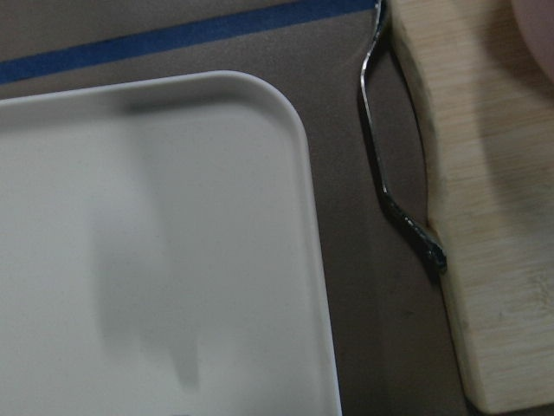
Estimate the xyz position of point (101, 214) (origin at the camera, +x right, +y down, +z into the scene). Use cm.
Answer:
(-7.7, 0.3, 17.5)

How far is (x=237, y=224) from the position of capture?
0.173 m

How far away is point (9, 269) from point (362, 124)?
6.58 inches

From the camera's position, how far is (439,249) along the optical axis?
0.524ft

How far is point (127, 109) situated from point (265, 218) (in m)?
0.077

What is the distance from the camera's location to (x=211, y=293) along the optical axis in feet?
0.568

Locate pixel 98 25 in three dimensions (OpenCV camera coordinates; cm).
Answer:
(-7.9, -8.0, 17.6)

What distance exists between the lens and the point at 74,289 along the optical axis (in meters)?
0.175

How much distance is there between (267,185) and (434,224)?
7.1cm

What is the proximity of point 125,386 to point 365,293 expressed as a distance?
0.112 meters

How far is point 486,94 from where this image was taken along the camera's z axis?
157mm

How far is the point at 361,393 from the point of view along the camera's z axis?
0.561 ft

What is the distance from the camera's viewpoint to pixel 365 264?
17.2 centimetres

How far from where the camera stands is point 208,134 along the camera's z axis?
17.4 cm

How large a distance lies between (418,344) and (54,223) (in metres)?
0.166

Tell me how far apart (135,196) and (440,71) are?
136mm

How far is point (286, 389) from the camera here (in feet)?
0.564

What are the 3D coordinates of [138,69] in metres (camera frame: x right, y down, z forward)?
(-0.061, -0.060, 0.176)
